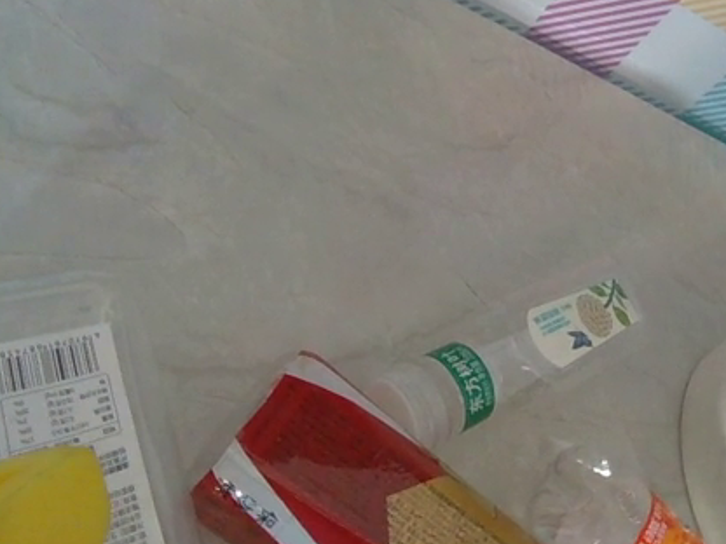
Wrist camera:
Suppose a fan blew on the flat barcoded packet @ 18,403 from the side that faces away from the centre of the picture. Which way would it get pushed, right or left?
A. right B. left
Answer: A
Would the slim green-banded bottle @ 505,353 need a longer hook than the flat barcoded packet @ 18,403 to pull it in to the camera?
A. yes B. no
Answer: A
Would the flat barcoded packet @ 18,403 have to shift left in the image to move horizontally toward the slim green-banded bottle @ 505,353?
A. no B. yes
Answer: A
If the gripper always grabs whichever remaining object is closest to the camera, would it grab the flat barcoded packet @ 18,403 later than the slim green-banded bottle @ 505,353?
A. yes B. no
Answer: B
